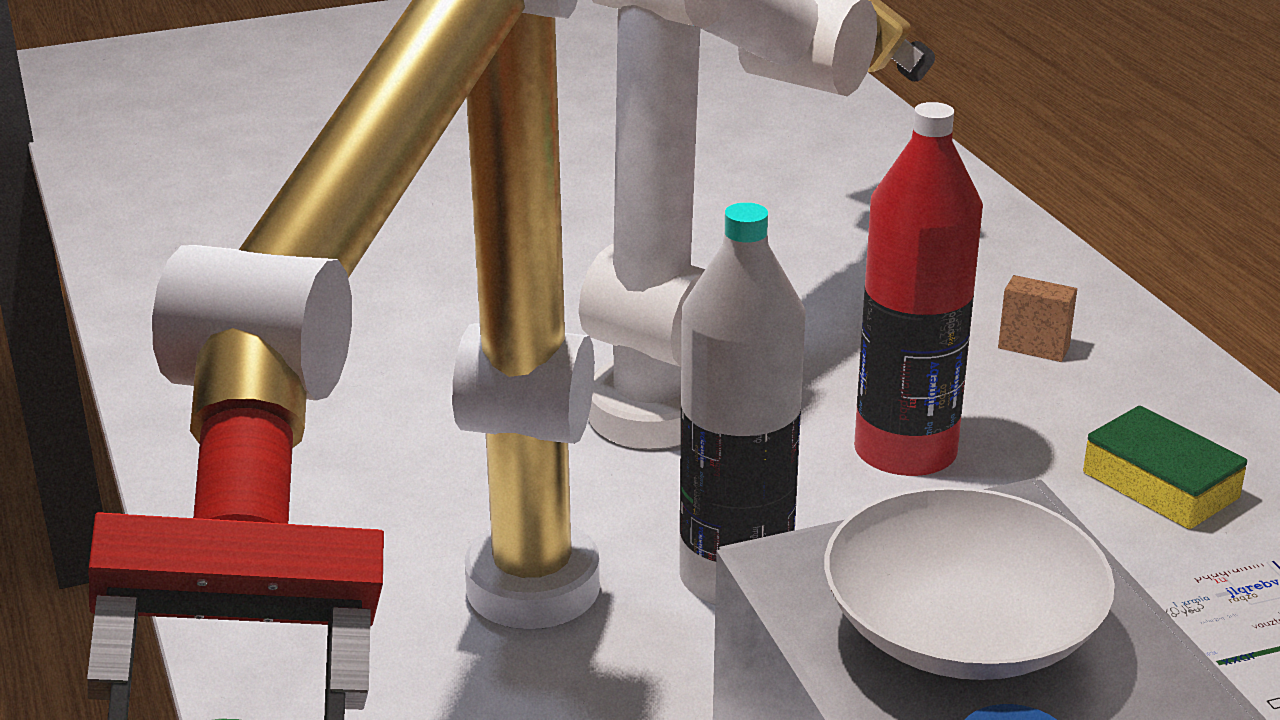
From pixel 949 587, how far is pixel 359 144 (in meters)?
0.456

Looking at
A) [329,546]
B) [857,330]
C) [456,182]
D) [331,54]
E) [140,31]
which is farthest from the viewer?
[140,31]

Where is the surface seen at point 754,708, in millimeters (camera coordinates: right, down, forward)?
(73, 223, 1193)

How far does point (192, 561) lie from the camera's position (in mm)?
907

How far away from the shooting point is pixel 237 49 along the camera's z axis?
7.783 feet

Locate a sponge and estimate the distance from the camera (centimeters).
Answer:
[1165, 466], 150.1 centimeters

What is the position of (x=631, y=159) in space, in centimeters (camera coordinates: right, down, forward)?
(-0.7, -16.0, 148.7)

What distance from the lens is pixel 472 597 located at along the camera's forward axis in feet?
4.595

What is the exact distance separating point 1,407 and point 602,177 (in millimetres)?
1231

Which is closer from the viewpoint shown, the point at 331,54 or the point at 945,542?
the point at 945,542

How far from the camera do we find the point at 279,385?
972 mm

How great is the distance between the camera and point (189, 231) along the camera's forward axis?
6.373 feet

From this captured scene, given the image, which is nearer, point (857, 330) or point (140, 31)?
point (857, 330)

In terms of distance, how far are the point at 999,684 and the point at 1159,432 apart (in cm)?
51.2

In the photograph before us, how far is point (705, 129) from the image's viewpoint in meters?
2.158

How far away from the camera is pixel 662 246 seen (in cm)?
151.7

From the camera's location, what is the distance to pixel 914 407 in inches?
59.97

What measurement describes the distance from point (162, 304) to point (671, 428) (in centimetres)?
65.7

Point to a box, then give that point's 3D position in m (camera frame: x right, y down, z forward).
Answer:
[1037, 318], at (0.362, -0.038, 1.702)
